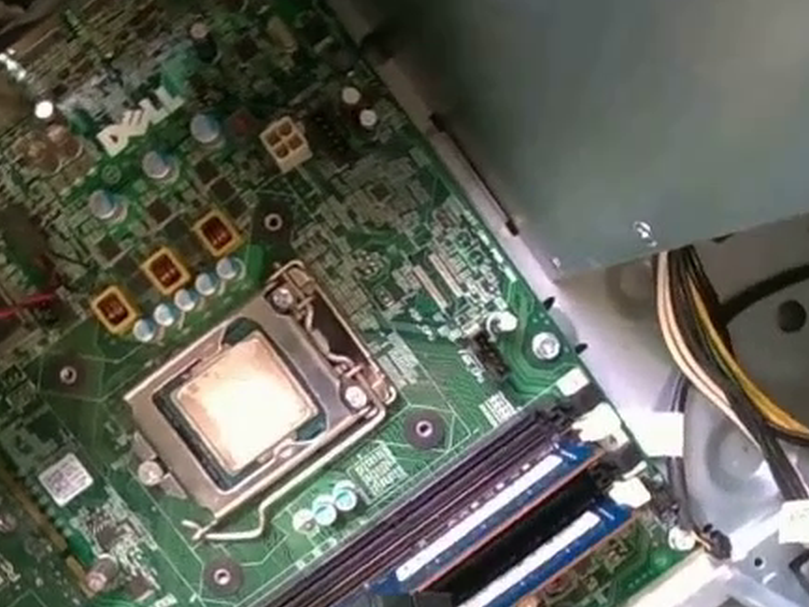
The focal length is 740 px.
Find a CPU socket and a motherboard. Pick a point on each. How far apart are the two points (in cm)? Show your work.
CPU socket: pixel (253, 406), depth ~ 21.4 cm
Motherboard: pixel (154, 385), depth ~ 21.4 cm
Difference in the image plane ~ 2.9 cm
Depth difference = 21.4 - 21.4 = 0.0 cm
Distance = sqrt(difference in the image plane**2 + depth difference**2) = sqrt(2.9**2 + 0.0**2) = 2.9 cm
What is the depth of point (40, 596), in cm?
19.0
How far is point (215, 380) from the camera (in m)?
0.213
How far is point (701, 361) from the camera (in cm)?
21.9
